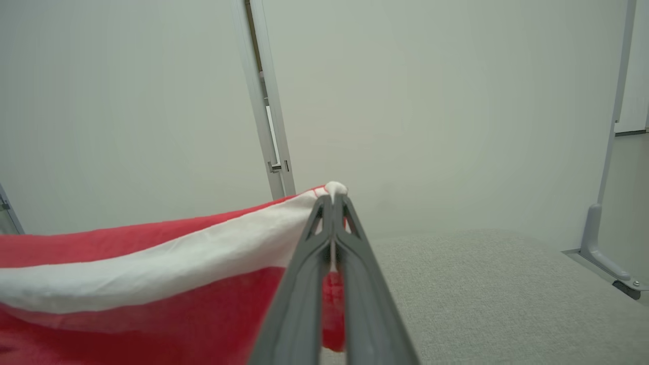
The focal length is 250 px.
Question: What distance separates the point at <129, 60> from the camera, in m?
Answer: roughly 0.70 m

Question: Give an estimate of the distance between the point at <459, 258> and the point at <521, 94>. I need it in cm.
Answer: roughly 56 cm

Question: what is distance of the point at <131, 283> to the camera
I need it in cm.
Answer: roughly 12 cm

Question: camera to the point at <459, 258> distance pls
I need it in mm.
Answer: roughly 414 mm

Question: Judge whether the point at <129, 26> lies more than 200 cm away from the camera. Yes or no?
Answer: no

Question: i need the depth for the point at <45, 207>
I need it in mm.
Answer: roughly 844 mm

